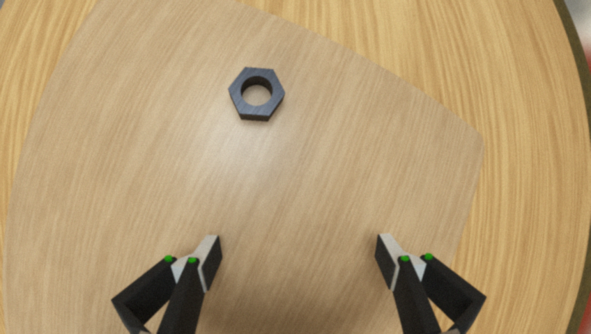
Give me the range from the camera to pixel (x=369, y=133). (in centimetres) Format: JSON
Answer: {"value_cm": 18.5}
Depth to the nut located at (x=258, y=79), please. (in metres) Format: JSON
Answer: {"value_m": 0.165}
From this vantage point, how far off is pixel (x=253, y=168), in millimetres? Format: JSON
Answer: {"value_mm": 171}
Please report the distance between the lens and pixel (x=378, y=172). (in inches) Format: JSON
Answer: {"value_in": 7.3}
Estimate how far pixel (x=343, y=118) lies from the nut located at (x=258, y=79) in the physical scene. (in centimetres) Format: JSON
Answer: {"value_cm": 6.6}
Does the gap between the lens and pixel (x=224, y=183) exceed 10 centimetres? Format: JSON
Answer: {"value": true}
